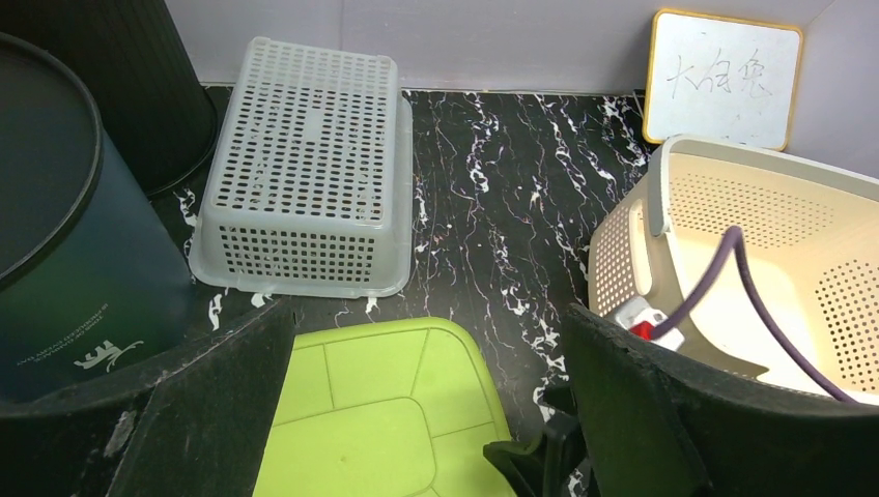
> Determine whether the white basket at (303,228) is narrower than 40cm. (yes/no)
yes
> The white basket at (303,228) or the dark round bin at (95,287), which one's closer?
dark round bin
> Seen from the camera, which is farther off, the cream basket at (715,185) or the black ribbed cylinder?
cream basket
